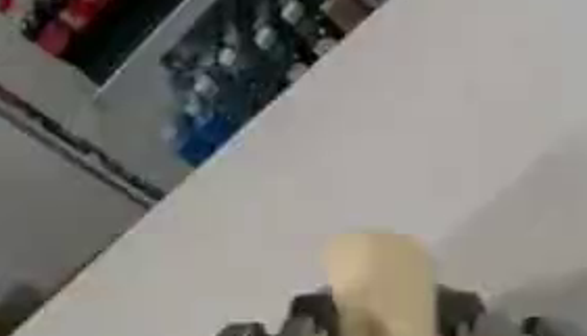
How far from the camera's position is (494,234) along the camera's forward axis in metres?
0.249

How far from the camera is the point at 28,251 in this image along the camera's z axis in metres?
2.596

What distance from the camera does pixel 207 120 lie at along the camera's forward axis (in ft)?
4.605

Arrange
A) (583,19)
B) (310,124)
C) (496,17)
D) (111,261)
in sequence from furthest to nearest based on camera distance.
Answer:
(111,261), (310,124), (496,17), (583,19)

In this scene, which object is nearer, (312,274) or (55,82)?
(312,274)

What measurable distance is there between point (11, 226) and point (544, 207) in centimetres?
252.0

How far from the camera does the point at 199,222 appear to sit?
1.537ft

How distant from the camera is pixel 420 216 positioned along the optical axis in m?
0.290

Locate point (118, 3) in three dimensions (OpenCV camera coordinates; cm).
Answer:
(-31.4, -29.9, 129.3)

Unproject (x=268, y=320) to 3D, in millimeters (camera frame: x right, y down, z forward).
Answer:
(-11, 73, 335)

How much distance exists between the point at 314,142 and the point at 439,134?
10.8 centimetres

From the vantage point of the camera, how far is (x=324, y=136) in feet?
1.314

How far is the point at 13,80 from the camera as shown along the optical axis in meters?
1.312

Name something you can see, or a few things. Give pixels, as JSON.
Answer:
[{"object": "cream fabric", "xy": [383, 289]}]

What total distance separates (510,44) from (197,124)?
114.6cm

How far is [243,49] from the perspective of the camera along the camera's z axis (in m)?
1.351

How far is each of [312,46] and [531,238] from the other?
111.5cm

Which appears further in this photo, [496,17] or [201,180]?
[201,180]
